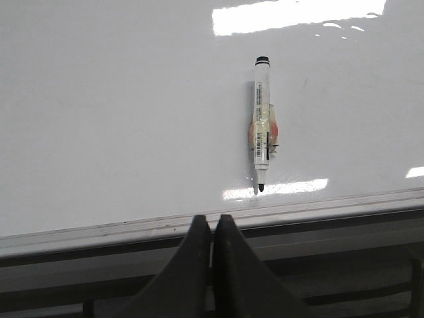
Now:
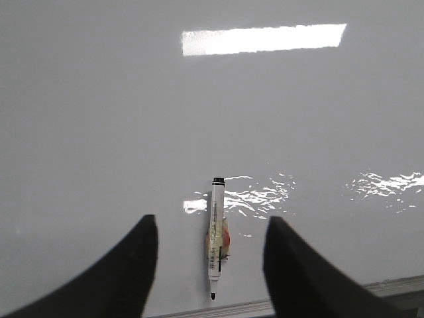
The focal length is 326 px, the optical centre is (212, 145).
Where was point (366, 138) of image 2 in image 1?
out of view
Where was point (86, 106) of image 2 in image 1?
out of view
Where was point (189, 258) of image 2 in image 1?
[231, 151]
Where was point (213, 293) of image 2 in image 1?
[261, 184]
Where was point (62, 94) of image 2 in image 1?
out of view
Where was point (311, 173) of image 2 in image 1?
[375, 55]
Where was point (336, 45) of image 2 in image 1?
out of view
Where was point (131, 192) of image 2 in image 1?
[162, 81]
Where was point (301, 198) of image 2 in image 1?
[363, 84]
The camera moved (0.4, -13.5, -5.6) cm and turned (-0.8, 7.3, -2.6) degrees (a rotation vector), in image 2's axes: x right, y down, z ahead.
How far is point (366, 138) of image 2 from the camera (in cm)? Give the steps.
Match in image 1: out of view, so can't triangulate
Depth by eye ≈ 45.8 cm
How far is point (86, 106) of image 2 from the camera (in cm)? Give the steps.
Match in image 1: out of view, so can't triangulate
Depth by eye ≈ 40.9 cm
